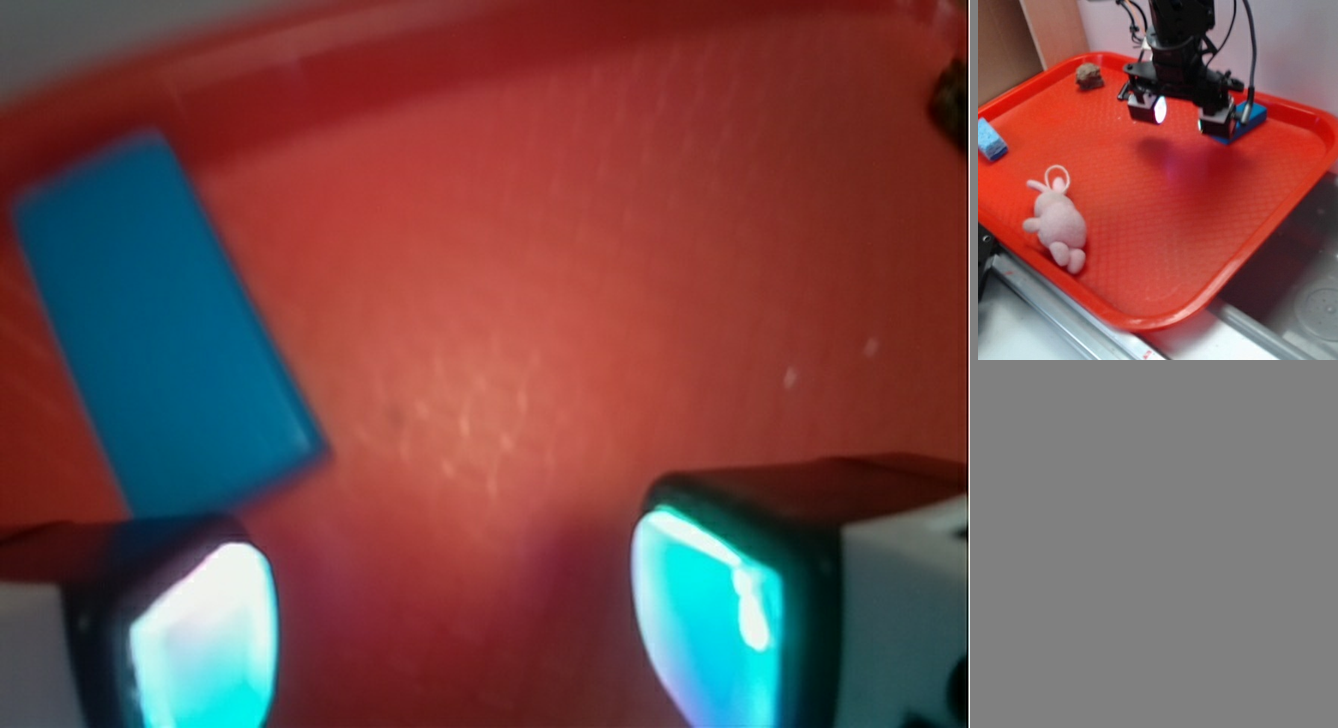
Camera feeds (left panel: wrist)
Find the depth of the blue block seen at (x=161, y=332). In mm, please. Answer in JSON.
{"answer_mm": 94}
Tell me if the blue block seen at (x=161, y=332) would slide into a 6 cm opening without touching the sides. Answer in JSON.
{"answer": true}
